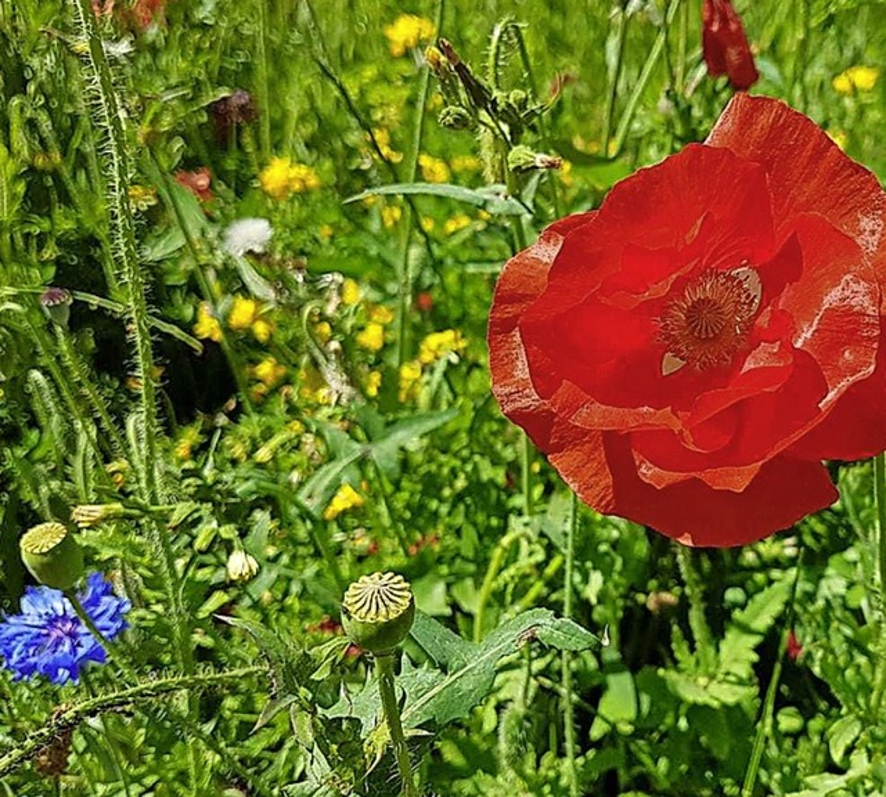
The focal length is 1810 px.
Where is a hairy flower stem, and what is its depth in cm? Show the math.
Pixel: (771, 689)
Endpoints: (746, 794), (802, 548)
Span in the image = sqrt((802 - 746)^2 + (794 - 548)^2) = 252 px
Actual span ≈ 5.6 cm
Distance = focal length * actual span / span in the image = 1810 * 5.6 / 252 = 40.2 cm
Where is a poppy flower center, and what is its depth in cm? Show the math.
Pixel: (709, 320)
Endpoints: (662, 368), (753, 271)
Span in the image = sqrt((753 - 662)^2 + (368 - 271)^2) = 133 px
Actual span ≈ 2.6 cm
Distance = focal length * actual span / span in the image = 1810 * 2.6 / 133 = 35.4 cm
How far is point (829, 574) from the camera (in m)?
0.450
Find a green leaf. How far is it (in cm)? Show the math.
Pixel: (457, 667)
Endpoints: (330, 714), (571, 626)
Span in the image = sqrt((571 - 330)^2 + (714 - 626)^2) = 257 px
Actual span ≈ 4.6 cm
Distance = focal length * actual span / span in the image = 1810 * 4.6 / 257 = 32.4 cm
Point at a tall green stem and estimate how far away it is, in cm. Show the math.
Pixel: (697, 610)
Endpoints: (683, 545), (709, 673)
Span in the image = sqrt((709 - 683)^2 + (673 - 545)^2) = 131 px
Actual span ≈ 3.1 cm
Distance = focal length * actual span / span in the image = 1810 * 3.1 / 131 = 42.8 cm
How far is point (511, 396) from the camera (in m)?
0.328
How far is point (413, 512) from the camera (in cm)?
47.1
